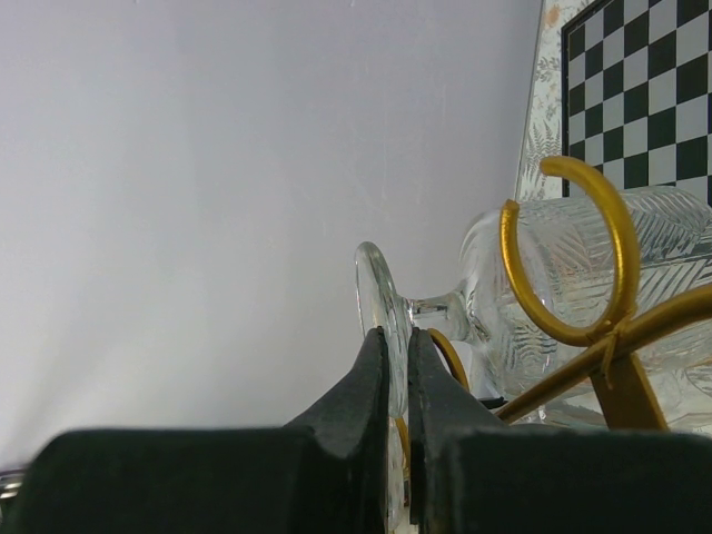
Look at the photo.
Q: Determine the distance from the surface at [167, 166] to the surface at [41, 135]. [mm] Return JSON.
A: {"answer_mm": 175}
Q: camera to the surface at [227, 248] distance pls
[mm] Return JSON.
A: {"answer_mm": 852}
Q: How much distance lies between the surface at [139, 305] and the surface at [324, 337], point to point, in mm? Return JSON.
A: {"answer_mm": 327}
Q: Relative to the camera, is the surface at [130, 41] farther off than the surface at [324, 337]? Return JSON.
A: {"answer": false}
